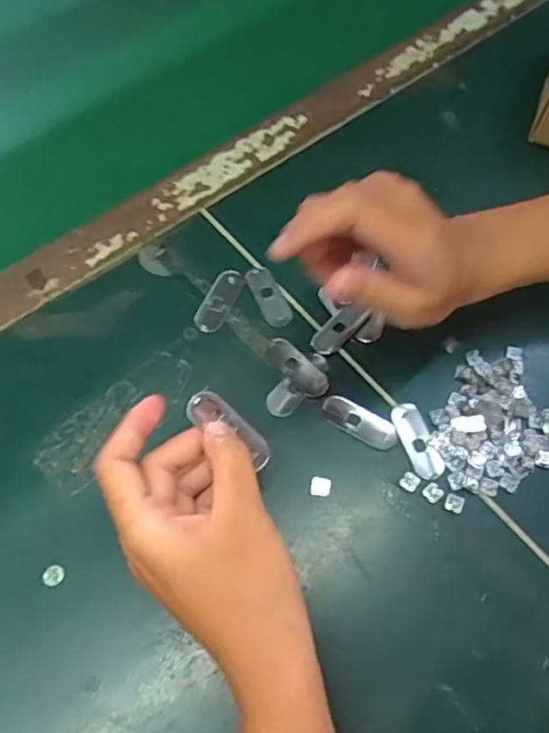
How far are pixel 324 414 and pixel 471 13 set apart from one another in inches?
16.80

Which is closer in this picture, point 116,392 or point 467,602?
point 467,602

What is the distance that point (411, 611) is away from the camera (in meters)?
0.329

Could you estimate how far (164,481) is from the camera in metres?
0.294

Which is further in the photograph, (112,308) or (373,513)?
(112,308)

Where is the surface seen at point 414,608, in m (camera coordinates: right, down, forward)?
(0.077, 0.133, 0.329)

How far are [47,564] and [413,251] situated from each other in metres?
0.259

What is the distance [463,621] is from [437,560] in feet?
0.110

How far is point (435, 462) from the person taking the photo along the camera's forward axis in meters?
0.363

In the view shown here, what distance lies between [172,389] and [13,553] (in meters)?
0.129

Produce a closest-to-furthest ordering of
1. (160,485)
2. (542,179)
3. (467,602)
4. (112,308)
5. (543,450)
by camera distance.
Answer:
(160,485) < (467,602) < (543,450) < (112,308) < (542,179)

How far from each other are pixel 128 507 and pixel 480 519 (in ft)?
0.660

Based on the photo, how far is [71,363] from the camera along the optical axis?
0.390m

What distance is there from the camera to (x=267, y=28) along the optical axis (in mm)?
1140

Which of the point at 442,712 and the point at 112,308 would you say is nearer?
the point at 442,712

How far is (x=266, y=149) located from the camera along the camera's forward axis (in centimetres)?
47.8

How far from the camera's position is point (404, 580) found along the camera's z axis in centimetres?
33.5

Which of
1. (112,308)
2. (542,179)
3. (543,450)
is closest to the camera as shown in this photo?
(543,450)

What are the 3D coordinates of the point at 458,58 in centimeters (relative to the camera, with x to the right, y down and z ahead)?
(16.3, -27.3, 53.3)

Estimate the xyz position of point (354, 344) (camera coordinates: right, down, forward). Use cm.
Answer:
(5.2, -1.4, 39.5)

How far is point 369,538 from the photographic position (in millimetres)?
346

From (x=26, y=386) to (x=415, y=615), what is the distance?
0.872 ft

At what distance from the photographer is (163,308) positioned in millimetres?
412
